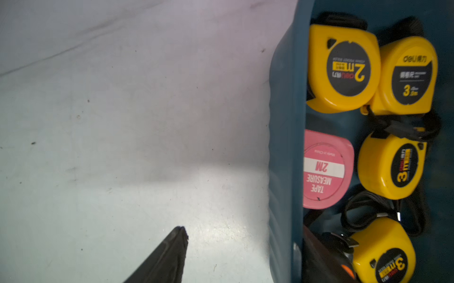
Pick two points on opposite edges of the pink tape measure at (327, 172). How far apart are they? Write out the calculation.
Physical span ≈ 5.1 cm
Endpoints: (327, 207), (329, 134)
Apparent span = sqrt((329 - 327)^2 + (207 - 134)^2) = 73 px
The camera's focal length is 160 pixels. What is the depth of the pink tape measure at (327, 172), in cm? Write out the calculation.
Distance from the camera = focal length * physical span / apparent span = 160 * 5.1 / 73 = 11.2 cm
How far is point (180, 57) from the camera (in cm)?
11.2
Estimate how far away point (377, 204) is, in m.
0.14
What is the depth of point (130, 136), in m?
0.11
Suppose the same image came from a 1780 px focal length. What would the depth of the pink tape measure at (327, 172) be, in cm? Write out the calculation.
Distance from the camera = focal length * physical span / apparent span = 1780 * 5.1 / 73 = 124.4 cm
